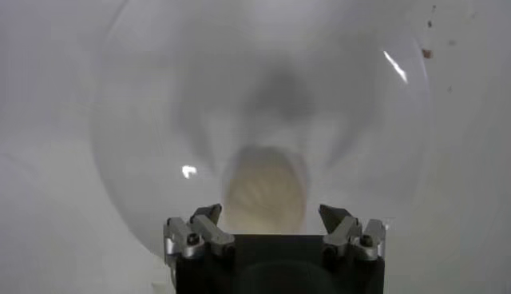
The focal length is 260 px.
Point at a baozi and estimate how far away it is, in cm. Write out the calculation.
Location: (265, 188)
Opposite edges: (227, 189), (306, 189)
Size in the image = 306 - 227 = 79 px
True size ≈ 8.1 cm
Depth = focal length * true size / size in the image = 260 * 8.1 / 79 = 26.7 cm
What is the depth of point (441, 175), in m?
0.29
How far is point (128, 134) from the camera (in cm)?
23.4
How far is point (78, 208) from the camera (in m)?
0.25
